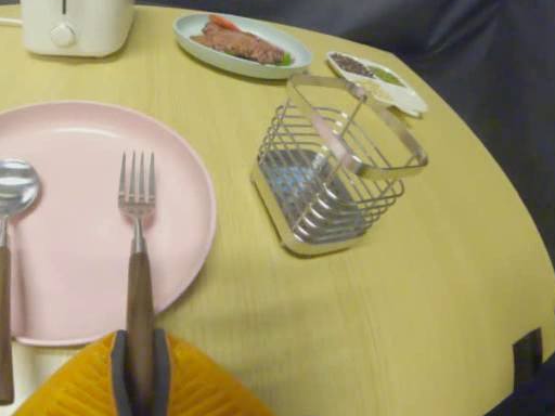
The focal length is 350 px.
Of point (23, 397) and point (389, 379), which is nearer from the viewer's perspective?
point (23, 397)

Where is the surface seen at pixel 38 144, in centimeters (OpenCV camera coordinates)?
(-18.1, -5.8, 22.5)

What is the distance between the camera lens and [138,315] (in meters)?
0.141

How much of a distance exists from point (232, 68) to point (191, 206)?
26.0 centimetres

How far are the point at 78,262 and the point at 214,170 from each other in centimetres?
14.5

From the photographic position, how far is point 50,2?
260 millimetres

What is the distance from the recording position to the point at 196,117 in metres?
0.336

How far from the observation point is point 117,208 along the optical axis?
0.221m

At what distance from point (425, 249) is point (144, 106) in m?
0.319

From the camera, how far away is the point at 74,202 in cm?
21.1

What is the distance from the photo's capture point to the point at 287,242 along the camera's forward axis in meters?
0.251

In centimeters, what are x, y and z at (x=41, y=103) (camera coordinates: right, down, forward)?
(-18.1, -9.9, 22.6)

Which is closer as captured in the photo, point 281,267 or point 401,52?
point 281,267

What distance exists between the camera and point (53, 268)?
0.574 ft

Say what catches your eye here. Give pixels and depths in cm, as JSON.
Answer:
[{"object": "fork", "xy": [138, 247], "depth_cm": 18.1}]

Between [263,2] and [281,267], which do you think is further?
[263,2]

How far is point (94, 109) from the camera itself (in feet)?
0.816

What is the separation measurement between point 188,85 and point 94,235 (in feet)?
0.829
